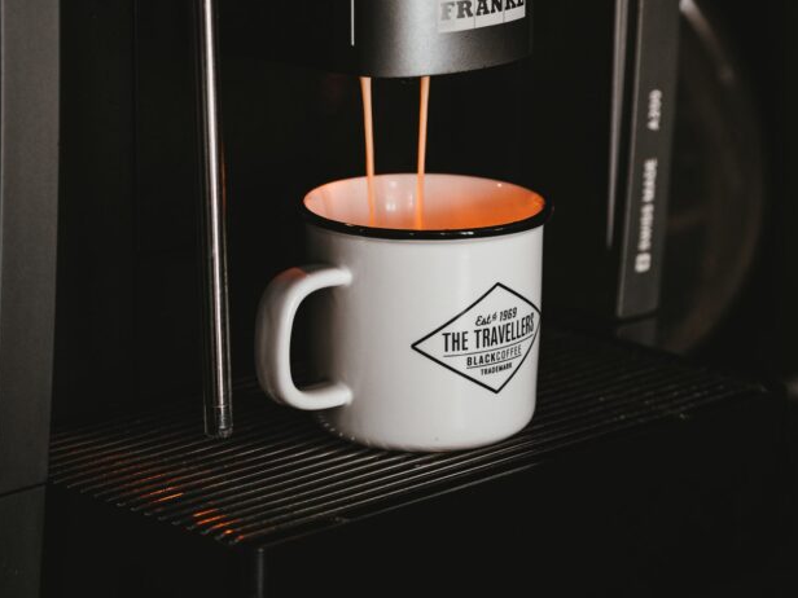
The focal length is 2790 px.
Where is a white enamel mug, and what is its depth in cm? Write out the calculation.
Position in the image: (413, 312)
Edges: (316, 410), (530, 193)
Apparent span = sqrt((530 - 316)^2 + (410 - 193)^2) = 305 px
Actual span: about 10.5 cm
Distance = focal length * actual span / apparent span = 2790 * 10.5 / 305 = 96.0 cm
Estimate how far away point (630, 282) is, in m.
1.094
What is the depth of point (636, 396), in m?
1.016
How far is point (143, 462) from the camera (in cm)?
94.7
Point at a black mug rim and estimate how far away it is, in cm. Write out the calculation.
Position in the image: (432, 233)
Edges: (306, 220), (551, 215)
Apparent span = sqrt((551 - 306)^2 + (220 - 215)^2) = 245 px
Actual span: about 8.5 cm
Distance = focal length * actual span / apparent span = 2790 * 8.5 / 245 = 96.8 cm
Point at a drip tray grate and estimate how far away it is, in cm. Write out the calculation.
Position in the image: (353, 475)
Edges: (56, 486), (757, 385)
Apparent span = sqrt((757 - 56)^2 + (486 - 385)^2) = 708 px
Actual span: about 24.3 cm
Distance = focal length * actual span / apparent span = 2790 * 24.3 / 708 = 95.8 cm
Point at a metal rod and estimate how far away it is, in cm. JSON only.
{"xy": [214, 209], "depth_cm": 93.9}
